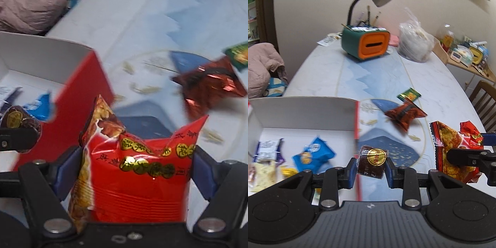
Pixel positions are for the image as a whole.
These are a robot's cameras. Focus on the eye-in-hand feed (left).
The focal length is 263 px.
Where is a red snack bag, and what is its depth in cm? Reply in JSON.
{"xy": [141, 177], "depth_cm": 11.6}
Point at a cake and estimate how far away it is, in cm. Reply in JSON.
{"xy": [20, 119], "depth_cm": 21.3}
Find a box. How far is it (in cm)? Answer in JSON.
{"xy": [85, 82], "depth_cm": 33.2}
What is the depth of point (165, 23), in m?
0.513
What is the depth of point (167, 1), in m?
0.564
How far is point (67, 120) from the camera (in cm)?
31.7
